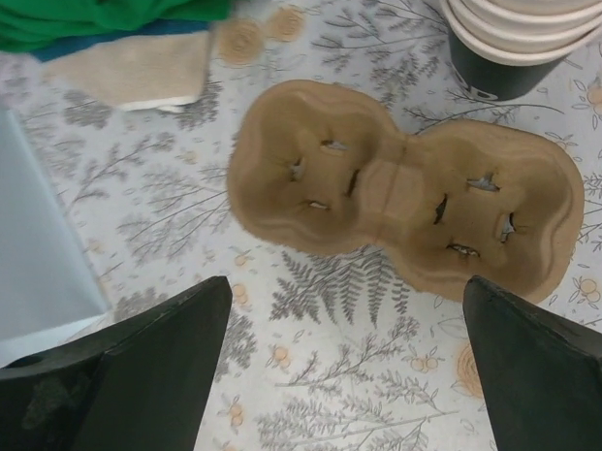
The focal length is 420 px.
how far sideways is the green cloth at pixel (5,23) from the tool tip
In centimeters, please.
left: 26.2
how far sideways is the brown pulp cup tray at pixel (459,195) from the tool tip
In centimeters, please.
right: 7.7
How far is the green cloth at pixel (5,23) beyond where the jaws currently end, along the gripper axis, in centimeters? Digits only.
24.7
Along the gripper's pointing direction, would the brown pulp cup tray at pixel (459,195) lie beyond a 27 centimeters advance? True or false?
false
